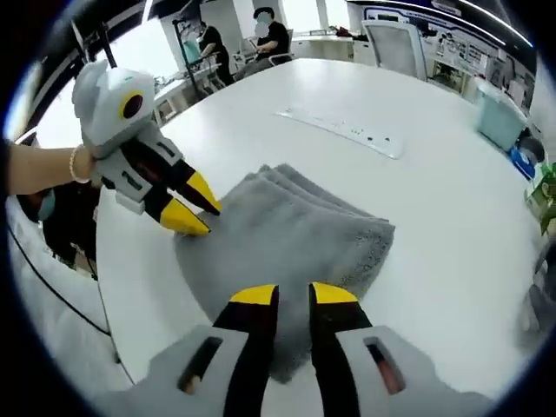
Compute the depth difference, the spot at pixel (137,234) minus the towel seen at (291,230). Reply in plain English.
=> 74 millimetres more distance.
What is the distance between the camera and the spot at pixel (283,89)? Reply in plain English.
=> Depth: 488 millimetres.
camera to the spot at pixel (416,214) distance pls
Reply in plain English.
=> Maybe 186 millimetres.
Depth to the spot at pixel (347,321), please. Reply in plain English.
=> Close to 64 millimetres.
Tell which is farther away: the spot at pixel (215,298) or the spot at pixel (381,62). Reply in plain English.
=> Looks like the spot at pixel (381,62).
In this picture, how far from the camera is the spot at pixel (159,176)? Reply in plain English.
=> The spot at pixel (159,176) sits about 160 millimetres away.
